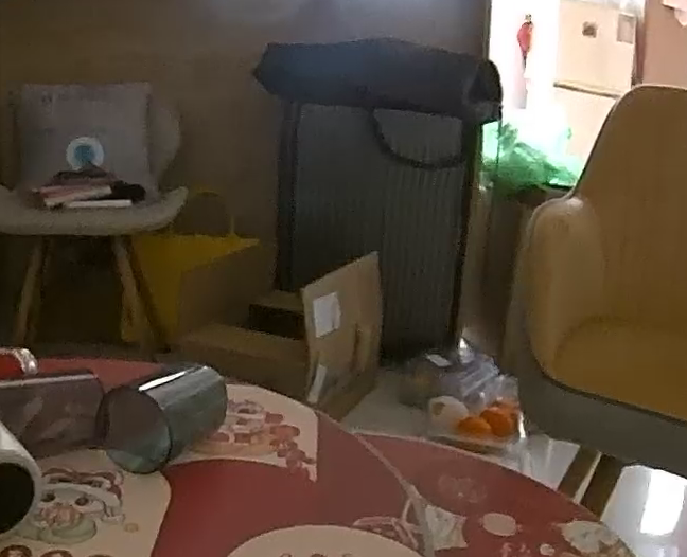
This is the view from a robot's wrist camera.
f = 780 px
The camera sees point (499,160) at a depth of 214.4 cm.
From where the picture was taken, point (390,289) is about 199.1 cm away.
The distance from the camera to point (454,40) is 207.8 cm.
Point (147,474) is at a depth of 56.3 cm.
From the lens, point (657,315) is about 114.1 cm away.
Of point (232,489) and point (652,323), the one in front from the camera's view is point (232,489).
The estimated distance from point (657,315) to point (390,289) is 92.3 cm.
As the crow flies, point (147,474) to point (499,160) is 174.9 cm.
